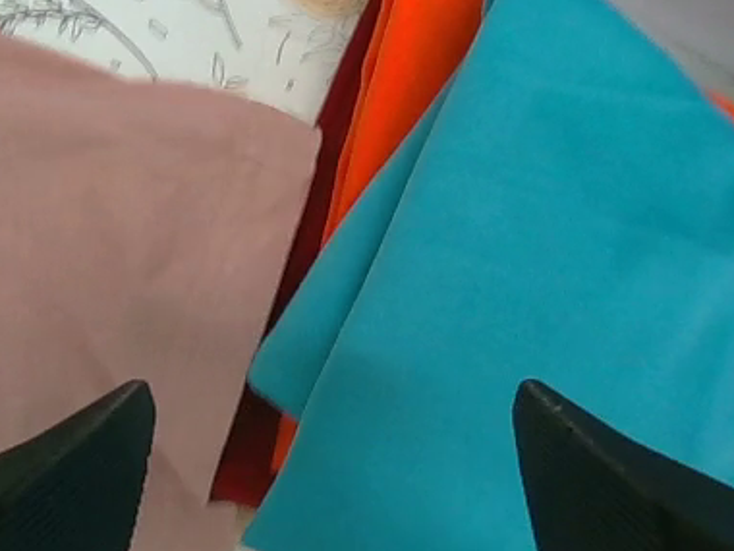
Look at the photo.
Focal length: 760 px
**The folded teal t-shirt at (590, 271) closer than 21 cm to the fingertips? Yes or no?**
Yes.

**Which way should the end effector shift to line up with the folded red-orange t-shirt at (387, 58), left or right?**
It's right for the folded red-orange t-shirt at (387, 58).

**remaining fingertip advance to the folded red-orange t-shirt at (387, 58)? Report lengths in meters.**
That'd be 0.135 m.

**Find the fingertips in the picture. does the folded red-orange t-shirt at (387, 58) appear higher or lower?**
The folded red-orange t-shirt at (387, 58) is higher in the picture.

